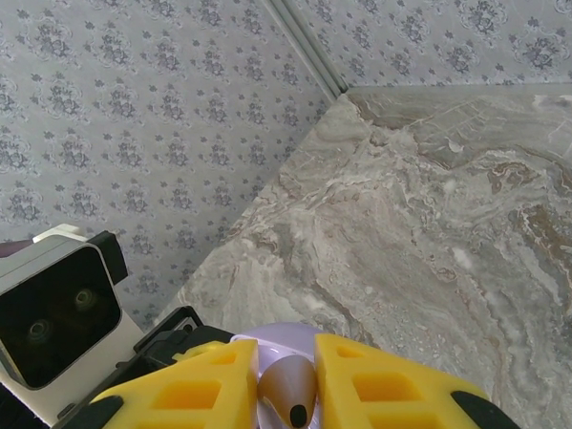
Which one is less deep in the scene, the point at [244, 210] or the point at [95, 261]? the point at [95, 261]
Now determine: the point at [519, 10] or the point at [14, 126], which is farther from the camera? the point at [14, 126]
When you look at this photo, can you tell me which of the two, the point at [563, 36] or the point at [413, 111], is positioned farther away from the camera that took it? the point at [413, 111]
